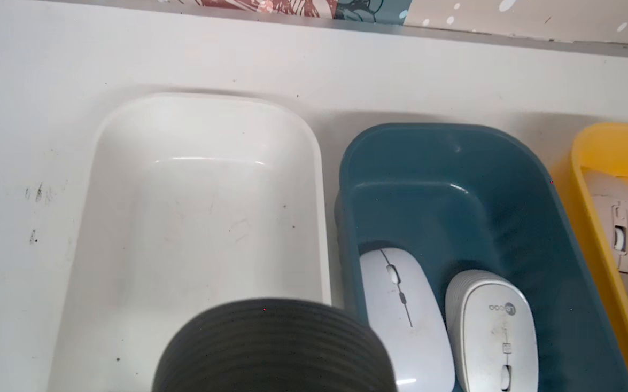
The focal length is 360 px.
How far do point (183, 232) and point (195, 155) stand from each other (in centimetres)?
6.6

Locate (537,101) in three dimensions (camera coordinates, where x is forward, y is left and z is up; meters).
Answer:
(0.439, -0.239, 0.094)

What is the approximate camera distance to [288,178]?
12.34 inches

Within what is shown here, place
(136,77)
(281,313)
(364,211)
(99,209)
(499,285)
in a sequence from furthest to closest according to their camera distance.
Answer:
1. (136,77)
2. (364,211)
3. (499,285)
4. (99,209)
5. (281,313)

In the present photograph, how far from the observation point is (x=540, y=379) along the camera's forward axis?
11.24 inches

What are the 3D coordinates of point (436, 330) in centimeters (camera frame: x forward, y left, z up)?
(26.9, -8.7, -9.2)

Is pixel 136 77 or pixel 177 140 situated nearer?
pixel 177 140

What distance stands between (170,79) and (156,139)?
9.6 centimetres

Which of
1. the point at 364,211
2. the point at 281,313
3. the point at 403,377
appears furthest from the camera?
the point at 364,211

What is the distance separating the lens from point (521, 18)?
500mm

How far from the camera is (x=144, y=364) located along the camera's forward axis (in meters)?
0.235

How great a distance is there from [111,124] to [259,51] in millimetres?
196

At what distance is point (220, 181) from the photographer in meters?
0.310

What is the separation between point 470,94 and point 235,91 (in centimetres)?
25.2

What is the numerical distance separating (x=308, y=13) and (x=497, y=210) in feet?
1.001

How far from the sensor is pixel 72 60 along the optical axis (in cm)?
34.1

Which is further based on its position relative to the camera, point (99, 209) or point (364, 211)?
point (364, 211)

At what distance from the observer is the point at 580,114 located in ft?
1.451

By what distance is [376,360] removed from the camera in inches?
3.11

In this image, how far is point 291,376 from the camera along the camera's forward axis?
0.065 m

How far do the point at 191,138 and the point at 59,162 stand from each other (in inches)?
4.76

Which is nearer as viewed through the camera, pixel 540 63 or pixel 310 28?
pixel 310 28

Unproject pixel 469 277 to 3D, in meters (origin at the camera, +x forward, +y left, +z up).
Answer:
(0.295, -0.118, -0.061)
